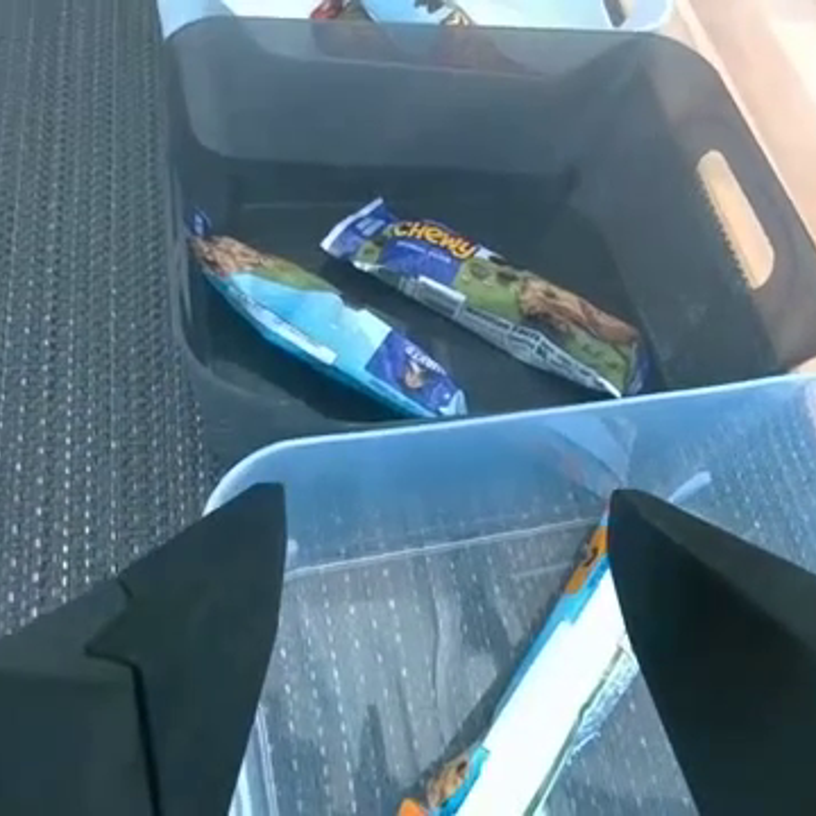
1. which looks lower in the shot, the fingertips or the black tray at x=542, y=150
The fingertips.
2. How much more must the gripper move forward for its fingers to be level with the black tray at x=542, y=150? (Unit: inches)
9.5 in.
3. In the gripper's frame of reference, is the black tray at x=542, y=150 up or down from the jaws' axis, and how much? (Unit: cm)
4.9 cm up.
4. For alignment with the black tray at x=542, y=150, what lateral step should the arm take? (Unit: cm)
5.8 cm to the right.
